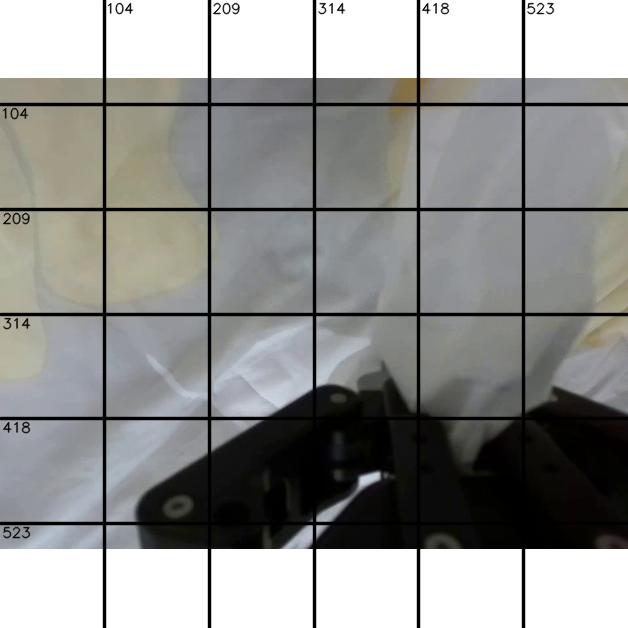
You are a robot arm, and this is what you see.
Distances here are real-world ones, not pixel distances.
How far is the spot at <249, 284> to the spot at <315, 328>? 62 mm
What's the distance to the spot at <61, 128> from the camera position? 274 mm
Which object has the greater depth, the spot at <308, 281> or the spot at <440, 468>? The spot at <308, 281>
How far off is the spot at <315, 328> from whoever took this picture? 363 mm
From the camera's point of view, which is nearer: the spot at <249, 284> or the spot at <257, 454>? The spot at <257, 454>
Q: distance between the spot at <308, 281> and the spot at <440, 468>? 267 mm
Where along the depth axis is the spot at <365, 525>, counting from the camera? 83 mm
